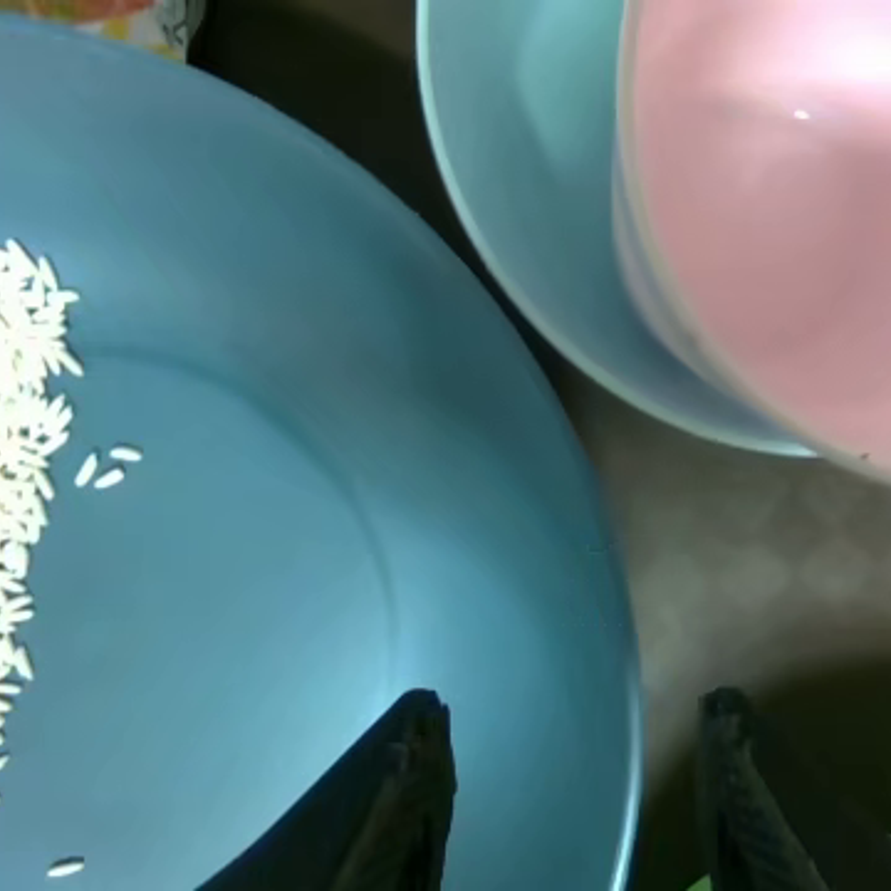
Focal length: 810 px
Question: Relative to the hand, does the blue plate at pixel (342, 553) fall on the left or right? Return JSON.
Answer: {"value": "left"}

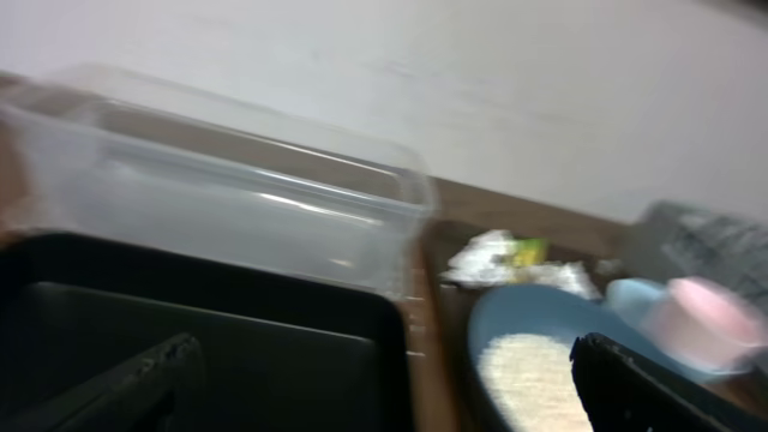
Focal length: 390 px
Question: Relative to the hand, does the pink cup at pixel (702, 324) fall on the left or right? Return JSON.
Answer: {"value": "right"}

